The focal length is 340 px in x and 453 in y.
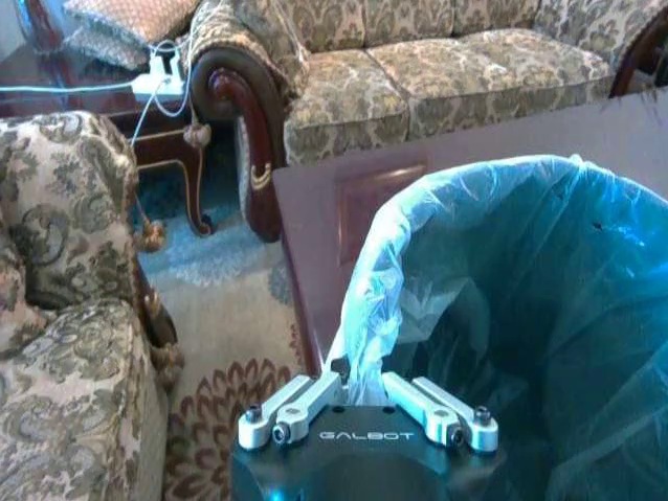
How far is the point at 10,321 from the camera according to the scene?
25.92 inches

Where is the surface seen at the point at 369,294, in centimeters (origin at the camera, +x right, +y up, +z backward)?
(1.8, -1.7, -17.4)

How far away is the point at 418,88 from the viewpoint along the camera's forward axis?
1.421 meters

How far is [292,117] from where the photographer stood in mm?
1332

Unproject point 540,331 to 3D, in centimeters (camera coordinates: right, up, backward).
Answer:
(16.1, -4.7, -26.0)

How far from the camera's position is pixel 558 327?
253mm

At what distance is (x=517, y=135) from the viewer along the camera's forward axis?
104.8 centimetres

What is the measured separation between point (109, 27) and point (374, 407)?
5.525 feet

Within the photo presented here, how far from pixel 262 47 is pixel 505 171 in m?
1.257

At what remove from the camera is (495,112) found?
4.829ft

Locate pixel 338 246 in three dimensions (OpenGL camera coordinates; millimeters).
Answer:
(11, 8, -751)

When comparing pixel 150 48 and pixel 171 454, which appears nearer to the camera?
pixel 171 454

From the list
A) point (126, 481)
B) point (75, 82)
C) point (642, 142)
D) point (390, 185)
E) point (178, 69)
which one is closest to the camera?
point (126, 481)

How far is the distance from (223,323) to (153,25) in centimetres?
93.7

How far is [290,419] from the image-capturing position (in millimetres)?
128

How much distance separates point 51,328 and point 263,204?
0.786 meters

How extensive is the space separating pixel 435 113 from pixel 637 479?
1337 millimetres

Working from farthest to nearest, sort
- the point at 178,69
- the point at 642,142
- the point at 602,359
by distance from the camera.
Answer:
the point at 178,69 → the point at 642,142 → the point at 602,359

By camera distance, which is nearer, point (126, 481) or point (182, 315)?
point (126, 481)

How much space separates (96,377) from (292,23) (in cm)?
143.1

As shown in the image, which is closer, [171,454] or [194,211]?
[171,454]

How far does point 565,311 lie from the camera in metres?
0.247

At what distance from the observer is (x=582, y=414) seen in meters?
0.248
